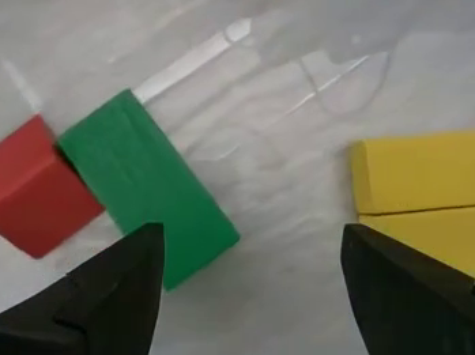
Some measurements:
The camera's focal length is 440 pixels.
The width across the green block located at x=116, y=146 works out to 0.03m.
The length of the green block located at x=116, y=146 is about 0.06m.
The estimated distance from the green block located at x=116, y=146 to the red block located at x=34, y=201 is 0.03m.
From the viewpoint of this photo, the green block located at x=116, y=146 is 0.14m away.
